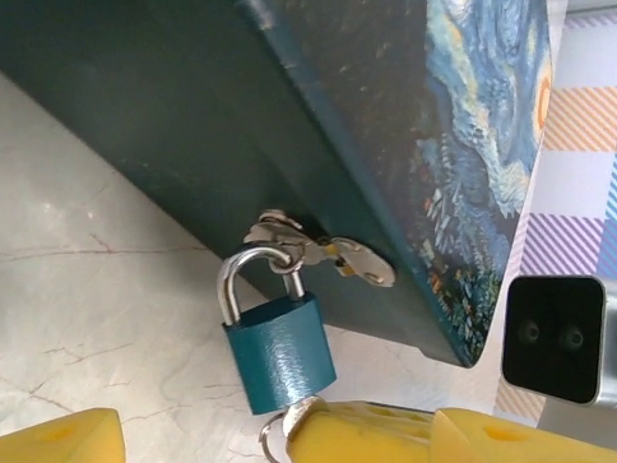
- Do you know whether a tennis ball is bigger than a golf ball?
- Yes, a tennis ball is bigger than a golf ball.
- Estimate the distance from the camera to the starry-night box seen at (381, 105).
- 9 centimetres
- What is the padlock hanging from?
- It is hanging from the metal latch on the side of the dark box.
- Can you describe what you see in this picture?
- A teal padlock hangs from the metal latch of a dark box with a swirling blue painting on it, with yellow gripper fingers at the bottom edge and a black-fronted device at the right.
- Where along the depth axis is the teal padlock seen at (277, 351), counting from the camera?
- 12 centimetres
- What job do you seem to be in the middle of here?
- Locking or unlocking a padlock
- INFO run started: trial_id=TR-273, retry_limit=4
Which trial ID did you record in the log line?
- The trial ID in the log line is TR-273.
